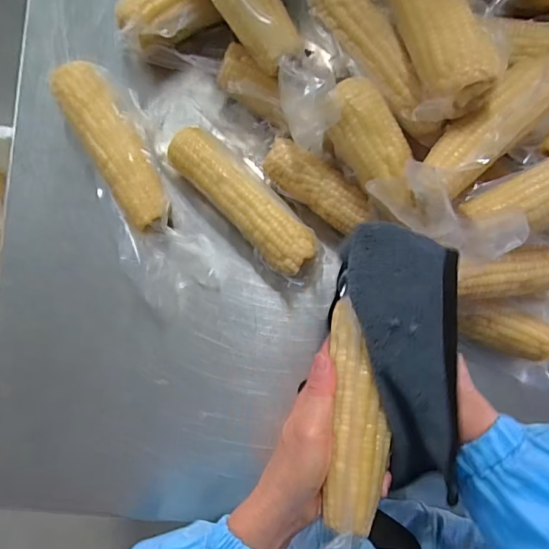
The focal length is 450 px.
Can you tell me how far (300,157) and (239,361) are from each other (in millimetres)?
209

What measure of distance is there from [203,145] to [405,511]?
38.7cm

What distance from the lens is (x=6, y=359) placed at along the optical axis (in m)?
0.463

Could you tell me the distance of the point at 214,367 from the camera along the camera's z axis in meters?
0.478

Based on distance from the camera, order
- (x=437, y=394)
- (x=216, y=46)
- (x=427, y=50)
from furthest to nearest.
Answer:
(x=216, y=46), (x=427, y=50), (x=437, y=394)

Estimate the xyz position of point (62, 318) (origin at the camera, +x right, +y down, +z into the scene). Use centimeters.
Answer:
(-20.7, 4.9, 47.2)

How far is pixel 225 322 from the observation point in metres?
0.475

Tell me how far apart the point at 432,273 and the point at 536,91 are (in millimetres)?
199

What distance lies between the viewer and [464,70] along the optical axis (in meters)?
0.344

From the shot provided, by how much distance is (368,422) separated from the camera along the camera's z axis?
0.296 meters

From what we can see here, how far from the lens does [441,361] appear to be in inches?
10.50

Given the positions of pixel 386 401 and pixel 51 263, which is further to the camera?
pixel 51 263

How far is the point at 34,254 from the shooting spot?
18.76 inches

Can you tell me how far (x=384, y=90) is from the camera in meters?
0.405

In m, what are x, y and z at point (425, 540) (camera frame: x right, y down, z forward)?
(0.132, 0.231, 0.347)

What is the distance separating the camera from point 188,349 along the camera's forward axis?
0.474 meters

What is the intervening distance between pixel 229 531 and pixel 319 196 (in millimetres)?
299

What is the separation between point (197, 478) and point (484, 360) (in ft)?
1.108

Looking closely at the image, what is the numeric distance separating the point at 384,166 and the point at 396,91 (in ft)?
0.198

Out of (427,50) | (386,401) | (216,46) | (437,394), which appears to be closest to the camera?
(437,394)

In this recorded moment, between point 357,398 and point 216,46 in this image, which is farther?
point 216,46

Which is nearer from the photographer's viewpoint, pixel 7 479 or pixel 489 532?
pixel 489 532

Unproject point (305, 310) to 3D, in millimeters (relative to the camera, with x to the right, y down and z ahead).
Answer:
(34, 41, 473)
